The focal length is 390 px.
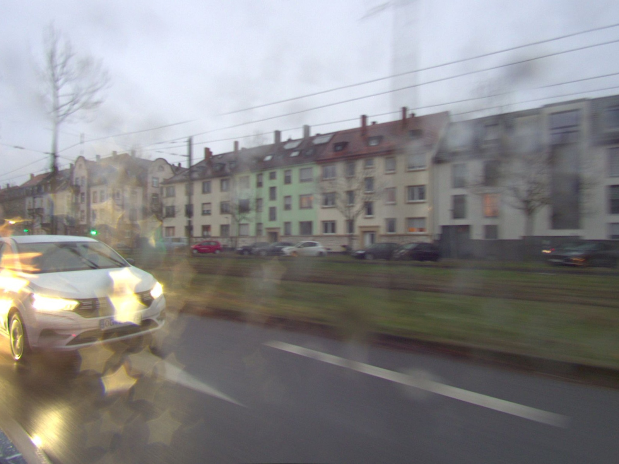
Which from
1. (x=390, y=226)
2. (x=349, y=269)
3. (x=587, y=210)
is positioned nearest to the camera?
(x=349, y=269)

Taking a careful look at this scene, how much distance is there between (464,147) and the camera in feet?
121

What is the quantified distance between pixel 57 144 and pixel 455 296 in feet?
46.0

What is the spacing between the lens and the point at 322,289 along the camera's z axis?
9.07m

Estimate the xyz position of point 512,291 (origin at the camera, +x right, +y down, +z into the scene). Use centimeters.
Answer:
(478, 138, 945)

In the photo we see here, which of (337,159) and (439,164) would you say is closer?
(439,164)

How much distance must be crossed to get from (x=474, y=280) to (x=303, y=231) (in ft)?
122

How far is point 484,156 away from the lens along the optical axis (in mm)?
35299

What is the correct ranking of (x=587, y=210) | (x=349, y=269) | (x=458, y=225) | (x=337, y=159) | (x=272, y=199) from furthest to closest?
(x=272, y=199), (x=337, y=159), (x=458, y=225), (x=587, y=210), (x=349, y=269)

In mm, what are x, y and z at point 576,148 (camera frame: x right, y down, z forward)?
(21151, -6451, 31942)

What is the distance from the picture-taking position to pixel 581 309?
7.02m

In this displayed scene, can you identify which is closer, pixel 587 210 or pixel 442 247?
pixel 587 210

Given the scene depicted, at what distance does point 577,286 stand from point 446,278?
339cm

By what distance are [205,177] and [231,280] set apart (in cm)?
4664

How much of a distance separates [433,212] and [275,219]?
63.5ft

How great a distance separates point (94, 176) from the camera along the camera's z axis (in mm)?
73217

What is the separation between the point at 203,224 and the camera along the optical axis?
55.5 m

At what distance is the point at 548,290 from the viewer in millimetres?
9875

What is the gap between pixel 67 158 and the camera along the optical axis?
796 inches

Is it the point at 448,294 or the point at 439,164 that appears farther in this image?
the point at 439,164

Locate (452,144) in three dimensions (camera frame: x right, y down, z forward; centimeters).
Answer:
(1354, -810, 3757)

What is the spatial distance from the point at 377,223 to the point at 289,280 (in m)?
30.4

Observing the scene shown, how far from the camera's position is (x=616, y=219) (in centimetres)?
3052
